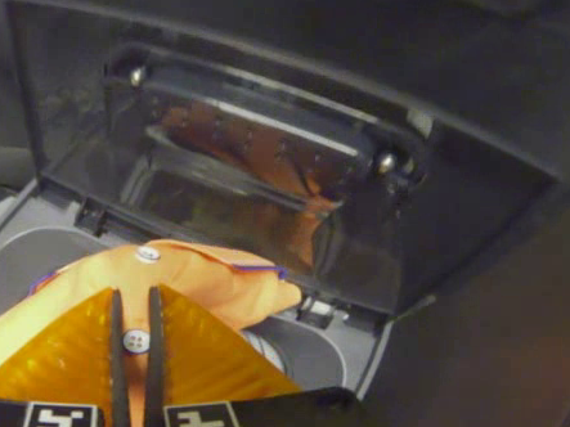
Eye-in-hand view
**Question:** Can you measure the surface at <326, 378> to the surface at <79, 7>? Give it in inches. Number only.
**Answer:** 14.4

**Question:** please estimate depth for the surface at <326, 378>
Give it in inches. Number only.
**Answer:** 13.0

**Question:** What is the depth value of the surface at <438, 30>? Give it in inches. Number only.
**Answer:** 17.8

